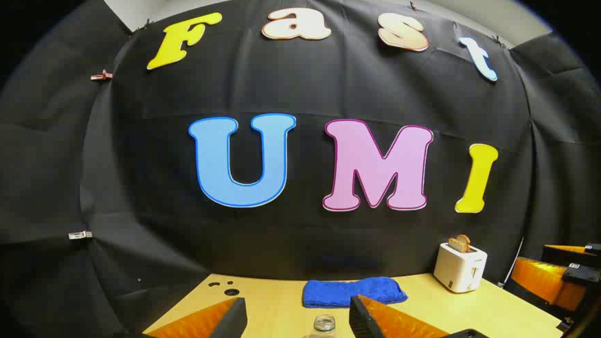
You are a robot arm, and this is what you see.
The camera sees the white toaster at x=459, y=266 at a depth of 0.49 meters.
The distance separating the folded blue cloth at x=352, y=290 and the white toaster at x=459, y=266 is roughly 0.36 meters.
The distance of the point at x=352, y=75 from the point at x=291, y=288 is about 0.79 meters.
